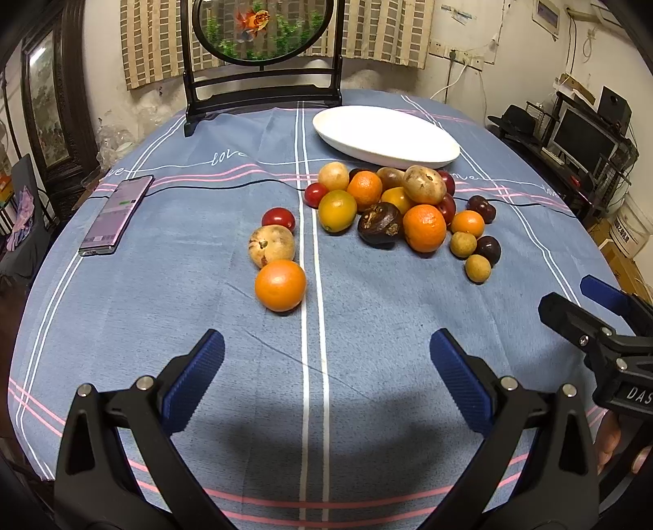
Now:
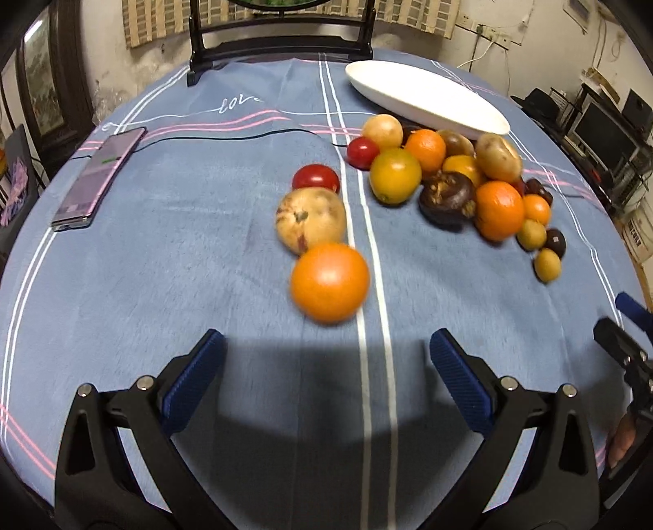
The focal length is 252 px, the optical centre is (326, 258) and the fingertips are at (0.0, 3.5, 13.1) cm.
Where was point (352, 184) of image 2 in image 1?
[308, 220]
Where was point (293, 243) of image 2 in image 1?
[258, 262]
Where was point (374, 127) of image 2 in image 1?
[326, 174]
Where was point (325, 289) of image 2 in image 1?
[274, 288]
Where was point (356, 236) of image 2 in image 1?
[306, 257]
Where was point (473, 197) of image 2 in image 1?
[397, 220]
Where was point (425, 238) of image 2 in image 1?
[360, 255]
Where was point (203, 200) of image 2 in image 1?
[202, 236]
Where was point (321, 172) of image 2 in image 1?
[281, 213]
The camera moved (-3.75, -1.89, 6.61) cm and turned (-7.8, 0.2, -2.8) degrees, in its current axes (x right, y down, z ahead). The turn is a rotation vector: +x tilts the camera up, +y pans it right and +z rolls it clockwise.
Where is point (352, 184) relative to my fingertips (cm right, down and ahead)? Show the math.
In image 1: (308, 220)
Lens distortion: small
Corrected for the turn = (308, 220) rotated by (7.8, -0.2, 2.8) degrees = (309, 183)
Parallax in x = 309 - 352 = -43 px
Pixels from centre = 309 - 326 = -17 px
Depth = (focal length * move right - pixels from centre * move ahead) / parallax = (252 * (-3.75) - (-17) * 6.61) / (-43) = (-945 - (-112.37)) / (-43) = -832.63 / (-43) = 19.4 cm
Right of the camera: about 2.1 cm
Down from the camera: about -5.9 cm
From the fingertips = (right, down, depth) - fingertips = (2.1, -5.9, 19.4) - (0.0, 3.5, 13.1) = (2.1, -9.4, 6.3) cm
Between the fingers? no
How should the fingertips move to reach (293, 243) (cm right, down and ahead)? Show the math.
In image 1: (258, 262)
Lens distortion: small
Corrected for the turn = (258, 262) rotated by (7.8, -0.2, 2.8) degrees = (257, 224)
Parallax in x = 257 - 293 = -36 px
Pixels from centre = 257 - 326 = -69 px
Depth = (focal length * move right - pixels from centre * move ahead) / parallax = (252 * (-3.75) - (-69) * 6.61) / (-36) = (-945 - (-456.09)) / (-36) = -488.91 / (-36) = 13.6 cm
Right of the camera = (x - centre x) * depth / focal length = (293 - 326) * 13.6 / 252 = -1.8 cm
Down from the camera = (y - centre y) * depth / focal length = (243 - 258) * 13.6 / 252 = -0.8 cm
From the fingertips = (right, down, depth) - fingertips = (-1.8, -0.8, 13.6) - (0.0, 3.5, 13.1) = (-1.8, -4.3, 0.5) cm
Between the fingers? no
